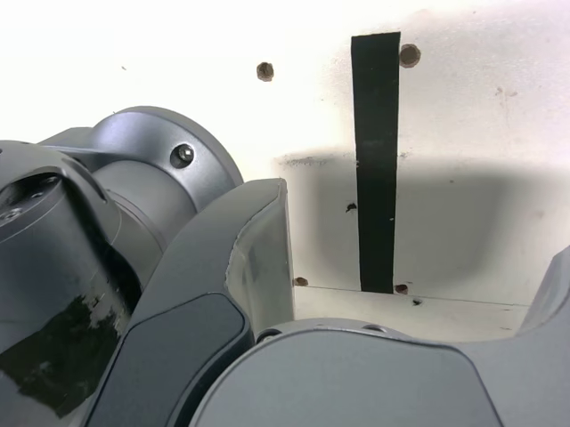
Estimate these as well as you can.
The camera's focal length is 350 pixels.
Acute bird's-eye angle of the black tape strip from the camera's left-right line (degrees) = 82
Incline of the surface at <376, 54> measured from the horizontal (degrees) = 1
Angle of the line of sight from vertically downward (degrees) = 37
